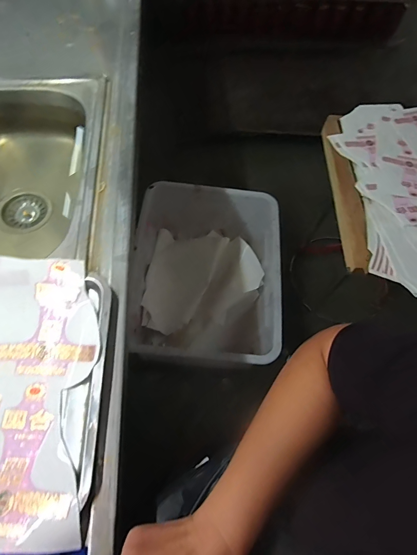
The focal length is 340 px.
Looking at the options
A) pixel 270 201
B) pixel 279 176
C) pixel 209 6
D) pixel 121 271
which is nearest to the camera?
pixel 121 271

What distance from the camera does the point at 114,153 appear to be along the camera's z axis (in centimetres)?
58.7

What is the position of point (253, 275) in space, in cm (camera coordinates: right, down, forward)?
(14.3, -0.7, 106.7)

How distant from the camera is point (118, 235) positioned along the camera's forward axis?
0.509 metres

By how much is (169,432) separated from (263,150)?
1329 millimetres

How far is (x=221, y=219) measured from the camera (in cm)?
123.4

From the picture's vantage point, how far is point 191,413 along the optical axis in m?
1.096

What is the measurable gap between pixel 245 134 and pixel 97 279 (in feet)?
4.814

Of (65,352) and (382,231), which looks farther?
(382,231)

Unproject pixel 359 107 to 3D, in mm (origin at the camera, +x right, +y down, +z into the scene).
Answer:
(429, -483, 967)

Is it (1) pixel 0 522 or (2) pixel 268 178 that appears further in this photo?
(2) pixel 268 178

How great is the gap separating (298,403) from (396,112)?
972 millimetres

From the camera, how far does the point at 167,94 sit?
172.1 centimetres

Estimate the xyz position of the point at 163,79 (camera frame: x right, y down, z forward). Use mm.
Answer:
(-225, -993, 1704)

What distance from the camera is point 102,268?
0.481 meters

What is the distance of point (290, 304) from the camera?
1.229 m

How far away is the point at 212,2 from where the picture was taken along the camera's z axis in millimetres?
1885

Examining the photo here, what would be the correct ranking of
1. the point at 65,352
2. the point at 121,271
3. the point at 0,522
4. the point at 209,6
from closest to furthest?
the point at 0,522, the point at 65,352, the point at 121,271, the point at 209,6

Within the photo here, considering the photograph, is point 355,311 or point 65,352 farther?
point 355,311

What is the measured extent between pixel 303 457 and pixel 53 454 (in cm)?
26.2

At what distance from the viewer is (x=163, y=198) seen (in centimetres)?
115.5

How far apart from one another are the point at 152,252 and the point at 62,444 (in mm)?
818

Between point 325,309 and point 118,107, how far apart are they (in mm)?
925
